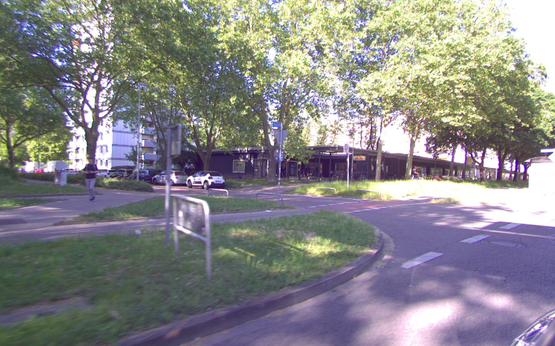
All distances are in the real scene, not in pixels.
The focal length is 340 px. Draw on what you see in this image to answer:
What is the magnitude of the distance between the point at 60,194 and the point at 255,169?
2865 centimetres

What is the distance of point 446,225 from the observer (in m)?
9.62

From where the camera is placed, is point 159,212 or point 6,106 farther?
point 6,106

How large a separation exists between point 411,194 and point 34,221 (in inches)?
778

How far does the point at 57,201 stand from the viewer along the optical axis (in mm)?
12780

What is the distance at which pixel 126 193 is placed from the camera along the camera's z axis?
17.8 metres

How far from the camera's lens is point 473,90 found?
29.8 m

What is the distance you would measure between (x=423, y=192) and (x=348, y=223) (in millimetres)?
16449

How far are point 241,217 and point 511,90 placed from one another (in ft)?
103

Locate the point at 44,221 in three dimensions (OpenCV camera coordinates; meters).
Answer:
(-5.96, 1.21, 8.24)

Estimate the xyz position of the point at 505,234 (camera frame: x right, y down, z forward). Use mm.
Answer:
(5467, 1433, 8553)

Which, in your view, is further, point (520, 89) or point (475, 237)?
point (520, 89)

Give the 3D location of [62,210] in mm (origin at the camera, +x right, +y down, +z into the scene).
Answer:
(-6909, 1162, 10407)

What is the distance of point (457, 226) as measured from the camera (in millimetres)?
9668

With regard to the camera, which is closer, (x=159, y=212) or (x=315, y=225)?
(x=315, y=225)

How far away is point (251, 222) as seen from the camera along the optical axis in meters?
8.81

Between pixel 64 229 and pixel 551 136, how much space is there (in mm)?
54531

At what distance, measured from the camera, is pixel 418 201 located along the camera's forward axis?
57.0ft

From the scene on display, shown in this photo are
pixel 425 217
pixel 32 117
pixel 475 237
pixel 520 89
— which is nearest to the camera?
pixel 475 237

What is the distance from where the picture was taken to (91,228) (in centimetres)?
781

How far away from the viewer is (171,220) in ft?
30.6

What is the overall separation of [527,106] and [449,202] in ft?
72.3

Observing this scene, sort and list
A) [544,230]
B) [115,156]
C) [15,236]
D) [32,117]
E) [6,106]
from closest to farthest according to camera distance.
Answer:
[15,236], [544,230], [6,106], [32,117], [115,156]
